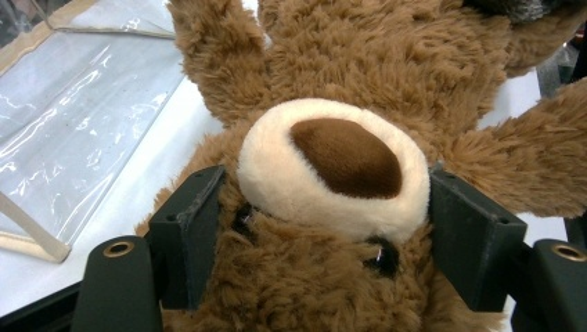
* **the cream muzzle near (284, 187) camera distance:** 0.08 meters
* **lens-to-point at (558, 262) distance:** 0.06 meters
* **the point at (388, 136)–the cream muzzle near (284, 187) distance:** 0.04 meters
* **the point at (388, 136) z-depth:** 0.09 meters
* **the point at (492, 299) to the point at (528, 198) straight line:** 0.05 meters
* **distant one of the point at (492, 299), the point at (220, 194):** the point at (220, 194)
